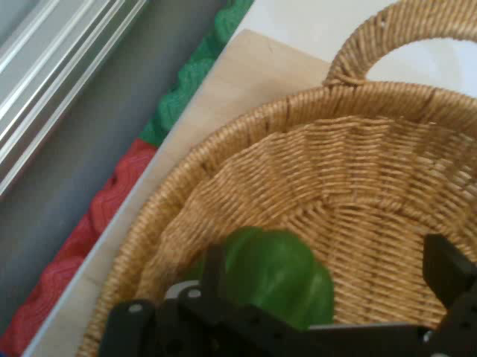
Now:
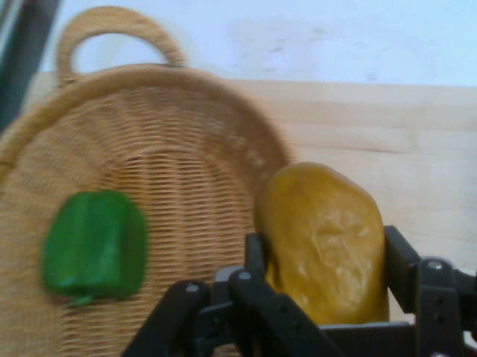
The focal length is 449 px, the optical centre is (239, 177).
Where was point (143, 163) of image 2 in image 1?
[363, 218]
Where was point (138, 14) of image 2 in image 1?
out of view
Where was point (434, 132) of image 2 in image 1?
out of view
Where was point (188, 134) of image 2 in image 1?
[442, 203]
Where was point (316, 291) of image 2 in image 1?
out of view
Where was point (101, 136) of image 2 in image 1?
[324, 161]
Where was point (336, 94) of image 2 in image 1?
out of view
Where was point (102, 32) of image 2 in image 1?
[466, 38]
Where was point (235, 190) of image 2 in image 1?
out of view
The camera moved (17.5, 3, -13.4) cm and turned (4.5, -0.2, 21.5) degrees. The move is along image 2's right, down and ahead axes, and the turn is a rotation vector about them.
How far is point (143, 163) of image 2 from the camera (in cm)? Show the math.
Match in image 1: (363, 218)
Lens distortion: small
With the camera's turn undone = (363, 218) rotated by (-4.5, 0.2, -21.5) degrees = (378, 204)
Parallax in x = 378 - 143 = 235 px
Pixels from centre = 378 - 239 = 139 px
Depth = (focal length × move right - pixels from centre × move ahead) / parallax = (449 × 17.5 - 139 × (-13.4)) / 235 = (7857.5 - (-1862.6)) / 235 = 9720.1 / 235 = 41.4 cm
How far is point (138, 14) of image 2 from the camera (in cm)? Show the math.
Match in image 1: out of view, so can't triangulate
Depth by eye ≈ 34.1 cm
